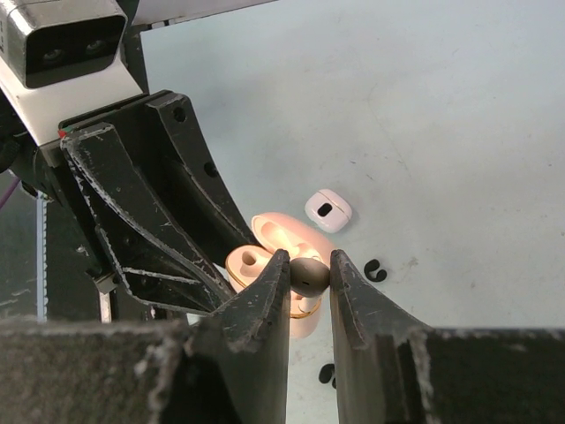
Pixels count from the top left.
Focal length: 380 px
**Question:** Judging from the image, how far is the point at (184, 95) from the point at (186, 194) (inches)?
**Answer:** 2.1in

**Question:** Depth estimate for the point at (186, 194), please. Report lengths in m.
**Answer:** 0.215m

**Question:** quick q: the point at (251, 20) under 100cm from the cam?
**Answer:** Yes

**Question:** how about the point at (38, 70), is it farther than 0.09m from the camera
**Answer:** Yes

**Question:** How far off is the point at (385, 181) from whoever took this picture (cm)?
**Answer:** 48.5cm

